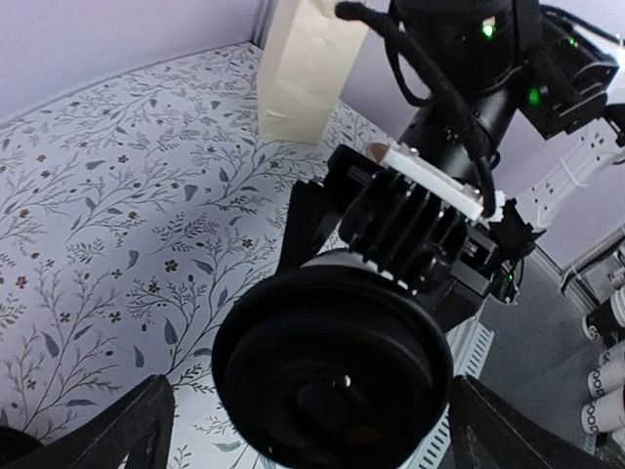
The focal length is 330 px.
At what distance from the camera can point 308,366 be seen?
96 mm

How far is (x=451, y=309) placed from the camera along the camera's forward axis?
0.511 ft

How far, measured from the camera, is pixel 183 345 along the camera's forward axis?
329 millimetres

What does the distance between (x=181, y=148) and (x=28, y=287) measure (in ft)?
1.01

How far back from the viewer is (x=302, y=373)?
9.7cm

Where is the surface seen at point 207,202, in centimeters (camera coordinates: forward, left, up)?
(44.9, 14.3, 3.8)

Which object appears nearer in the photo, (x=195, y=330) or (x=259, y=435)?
(x=259, y=435)

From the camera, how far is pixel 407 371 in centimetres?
9.0

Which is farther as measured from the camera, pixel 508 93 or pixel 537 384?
pixel 537 384

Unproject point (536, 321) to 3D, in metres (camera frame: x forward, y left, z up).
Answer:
(0.526, -0.439, -0.178)

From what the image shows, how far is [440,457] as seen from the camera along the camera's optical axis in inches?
12.99

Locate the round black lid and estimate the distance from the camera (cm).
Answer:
[332, 376], 9.5 cm

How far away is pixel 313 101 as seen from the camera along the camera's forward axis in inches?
20.36

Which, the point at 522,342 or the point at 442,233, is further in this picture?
the point at 522,342

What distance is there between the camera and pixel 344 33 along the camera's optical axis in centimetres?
42.3

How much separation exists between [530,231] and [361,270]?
1.478ft

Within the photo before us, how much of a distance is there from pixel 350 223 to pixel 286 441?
0.08m

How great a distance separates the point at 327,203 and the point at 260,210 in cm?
31.4
